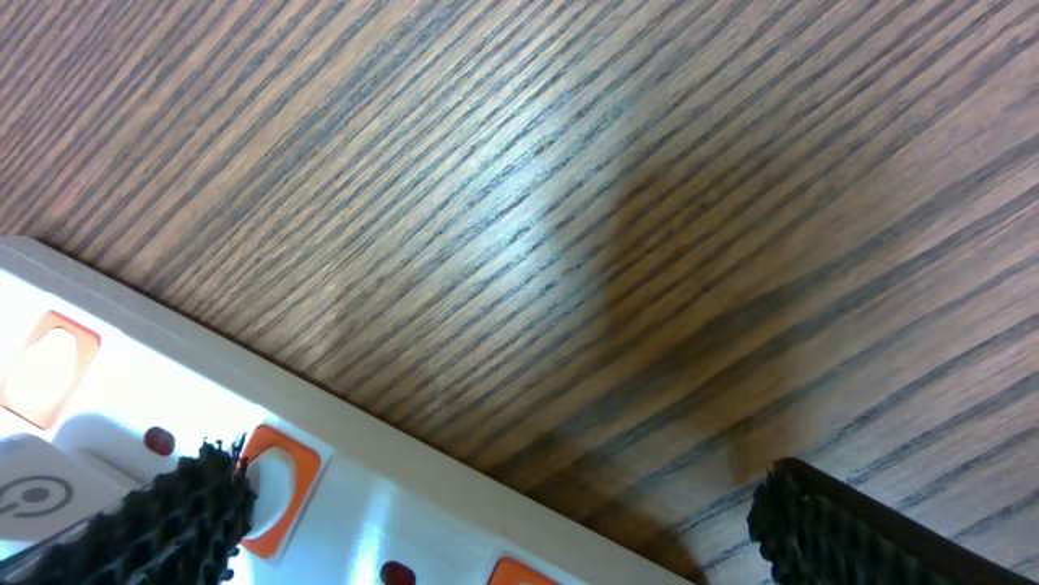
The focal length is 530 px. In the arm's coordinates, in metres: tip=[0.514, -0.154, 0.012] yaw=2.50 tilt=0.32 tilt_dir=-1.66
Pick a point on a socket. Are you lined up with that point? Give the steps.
Socket: pixel (375, 489)
Where the gripper would land: (528, 442)
Gap right in the image ≈ -0.026 m
Gap up in the image ≈ -0.003 m
Image right, in the arm's axes = (cos(yaw), sin(yaw)) = (cos(2.50), sin(2.50)) = (-0.801, 0.598)
Image up, in the arm's axes = (-sin(yaw), cos(yaw)) = (-0.598, -0.801)
Move = gap right * image right + gap up * image up = -0.026 * (-0.801, 0.598) + (-0.003) * (-0.598, -0.801) = (0.023, -0.013) m
Target = tip + move = (0.514, -0.154) + (0.023, -0.013) = (0.537, -0.167) m
Length of the move = sqrt(0.023^2 + (-0.013)^2) = 0.026 m
Lined up (within 0.02 m)? 0.026 >= 0.02, so no
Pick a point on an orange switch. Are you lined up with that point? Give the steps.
Orange switch: pixel (278, 478)
Where the gripper would land: (528, 442)
Gap right in the image ≈ -0.045 m
Gap up in the image ≈ -0.002 m
Image right, in the arm's axes = (cos(yaw), sin(yaw)) = (cos(2.50), sin(2.50)) = (-0.801, 0.598)
Image up, in the arm's axes = (-sin(yaw), cos(yaw)) = (-0.598, -0.801)
Move = gap right * image right + gap up * image up = -0.045 * (-0.801, 0.598) + (-0.002) * (-0.598, -0.801) = (0.037, -0.025) m
Target = tip + move = (0.514, -0.154) + (0.037, -0.025) = (0.551, -0.179) m
Length of the move = sqrt(0.037^2 + (-0.025)^2) = 0.045 m
Lined up (within 0.02 m)? 0.045 >= 0.02, so no
